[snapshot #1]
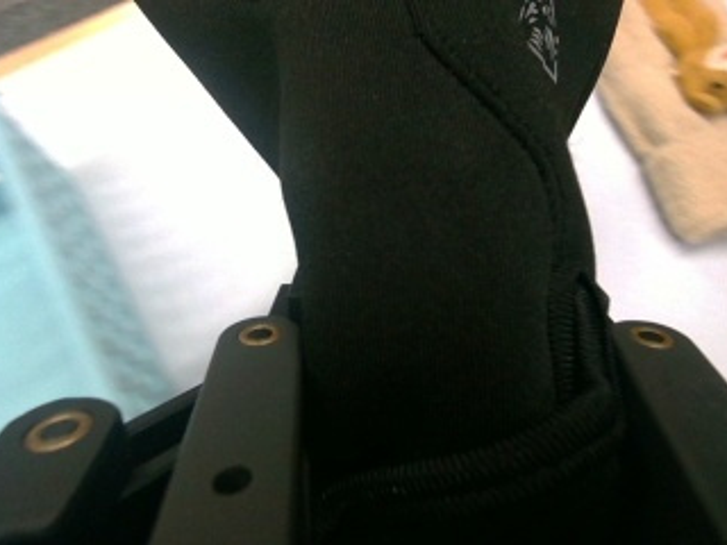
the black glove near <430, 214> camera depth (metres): 0.070
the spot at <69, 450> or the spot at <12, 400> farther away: spot at <12, 400>
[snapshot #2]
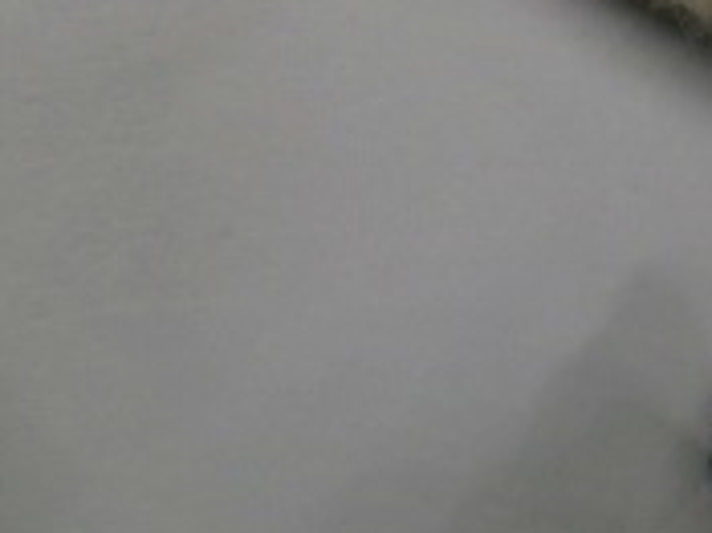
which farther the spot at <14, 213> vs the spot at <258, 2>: spot at <258, 2>
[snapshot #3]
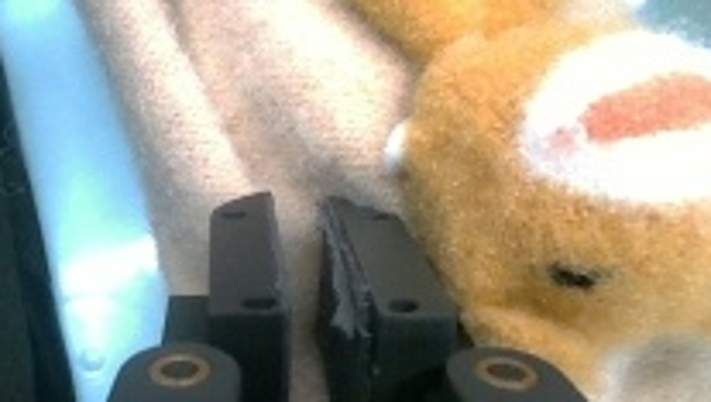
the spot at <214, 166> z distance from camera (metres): 0.108
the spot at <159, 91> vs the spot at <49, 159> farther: spot at <49, 159>
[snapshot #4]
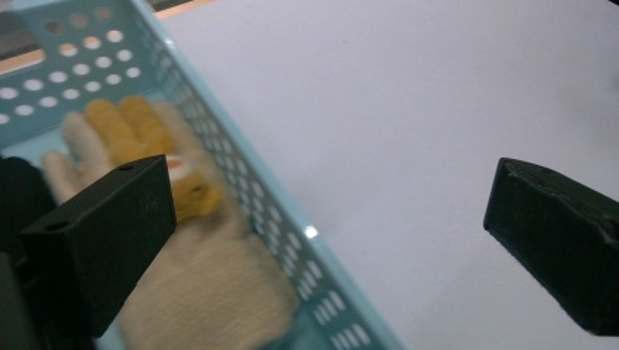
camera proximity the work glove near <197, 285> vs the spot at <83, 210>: spot at <83, 210>
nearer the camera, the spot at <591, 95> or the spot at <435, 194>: spot at <435, 194>
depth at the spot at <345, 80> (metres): 0.291
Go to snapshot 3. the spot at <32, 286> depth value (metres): 0.121
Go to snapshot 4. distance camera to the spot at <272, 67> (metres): 0.292
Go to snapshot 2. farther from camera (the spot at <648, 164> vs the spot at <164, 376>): spot at <648, 164>
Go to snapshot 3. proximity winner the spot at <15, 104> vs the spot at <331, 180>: spot at <331, 180>
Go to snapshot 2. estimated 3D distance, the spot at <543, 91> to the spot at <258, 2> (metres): 0.041
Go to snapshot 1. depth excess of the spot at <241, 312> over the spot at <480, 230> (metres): 0.166
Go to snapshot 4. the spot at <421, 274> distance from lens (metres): 0.205
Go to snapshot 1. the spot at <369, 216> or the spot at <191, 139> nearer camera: spot at <369, 216>
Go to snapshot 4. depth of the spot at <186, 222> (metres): 0.172
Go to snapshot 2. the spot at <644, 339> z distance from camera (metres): 0.110
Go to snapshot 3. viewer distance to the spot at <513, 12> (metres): 0.108
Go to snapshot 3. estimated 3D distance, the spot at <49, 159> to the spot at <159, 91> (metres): 0.036
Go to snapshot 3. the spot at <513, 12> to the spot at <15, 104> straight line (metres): 0.088
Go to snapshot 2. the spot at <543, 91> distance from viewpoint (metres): 0.126
